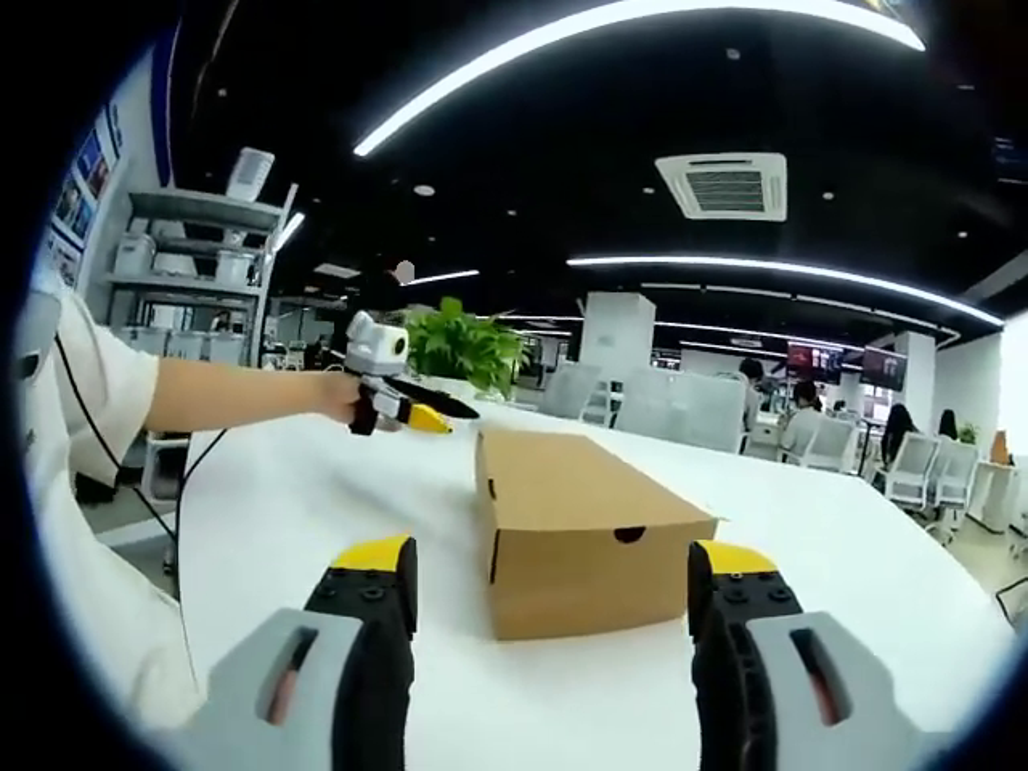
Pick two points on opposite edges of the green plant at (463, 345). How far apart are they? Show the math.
True size ≈ 17.1 cm
Edge pixels: (455, 378), (471, 314)
Apparent size = √((471 − 455)² + (378 − 314)²) = 66 px
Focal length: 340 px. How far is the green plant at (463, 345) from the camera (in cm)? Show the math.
Distance = focal length × true size ÷ apparent size = 340 × 17.1 ÷ 66 = 88.1 cm
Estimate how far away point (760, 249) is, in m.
2.871
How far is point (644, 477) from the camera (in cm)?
30.5
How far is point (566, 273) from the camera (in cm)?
488.0
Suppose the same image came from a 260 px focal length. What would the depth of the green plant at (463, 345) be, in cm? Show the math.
Distance = focal length × true size ÷ apparent size = 260 × 17.1 ÷ 66 = 67.4 cm
